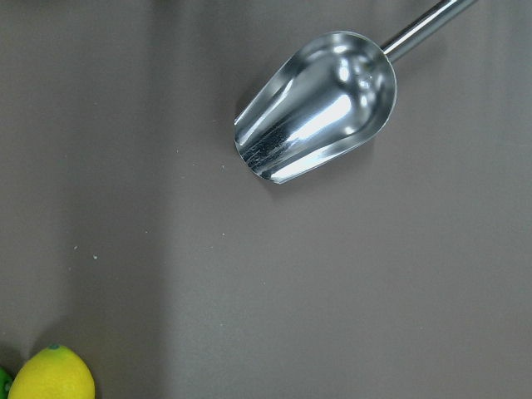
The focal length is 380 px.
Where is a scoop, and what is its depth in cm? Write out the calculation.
Position in the image: (320, 105)
Opposite edges: (317, 38), (391, 112)
Size in the image = √((391 - 317)² + (112 - 38)²) = 105 px
Physical size ≈ 8.8 cm
Distance = focal length × physical size / size in the image = 380 × 8.8 / 105 = 31.8 cm
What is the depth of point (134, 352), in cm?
36.0
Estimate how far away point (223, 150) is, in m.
0.357
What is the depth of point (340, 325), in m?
0.376
